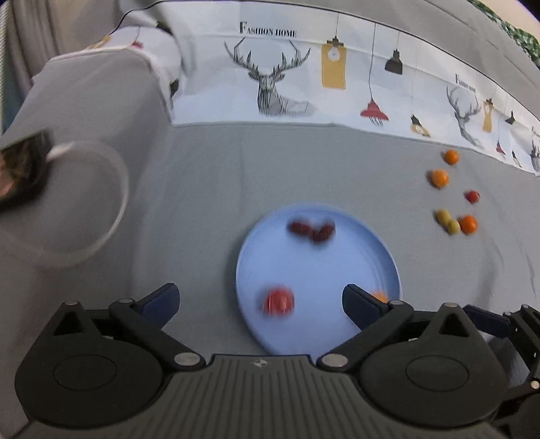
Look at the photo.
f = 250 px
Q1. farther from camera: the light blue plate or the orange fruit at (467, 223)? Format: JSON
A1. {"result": "orange fruit"}

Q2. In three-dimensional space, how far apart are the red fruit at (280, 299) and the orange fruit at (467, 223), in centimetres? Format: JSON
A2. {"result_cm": 38.6}

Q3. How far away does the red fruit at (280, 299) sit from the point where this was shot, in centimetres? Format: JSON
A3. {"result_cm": 24.7}

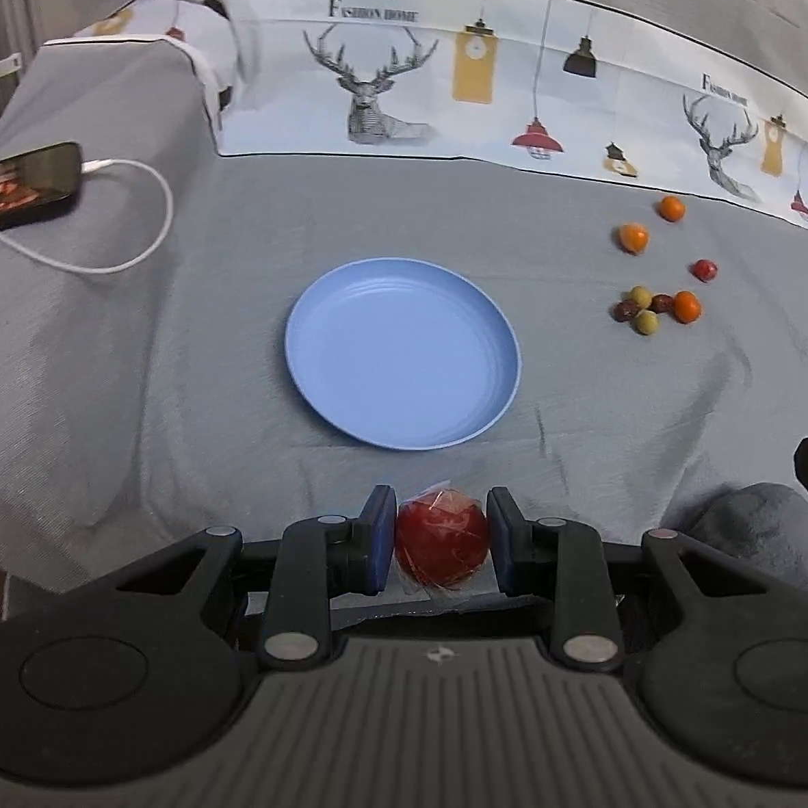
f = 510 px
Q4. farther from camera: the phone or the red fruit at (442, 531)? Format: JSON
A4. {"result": "phone"}

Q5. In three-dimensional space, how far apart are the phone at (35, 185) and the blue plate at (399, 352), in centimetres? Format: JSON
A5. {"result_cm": 32.9}

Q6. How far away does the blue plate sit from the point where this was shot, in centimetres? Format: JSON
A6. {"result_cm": 44.0}

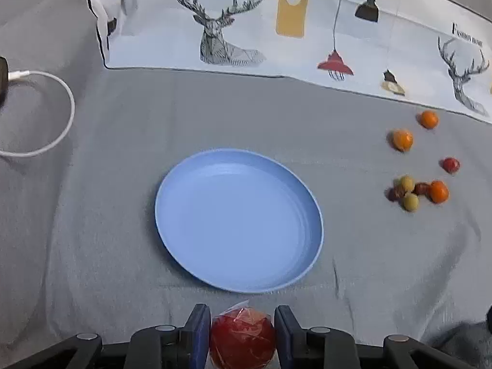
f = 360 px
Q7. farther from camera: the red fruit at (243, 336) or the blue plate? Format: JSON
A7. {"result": "blue plate"}

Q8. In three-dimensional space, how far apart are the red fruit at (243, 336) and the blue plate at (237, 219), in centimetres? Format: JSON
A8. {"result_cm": 29.7}

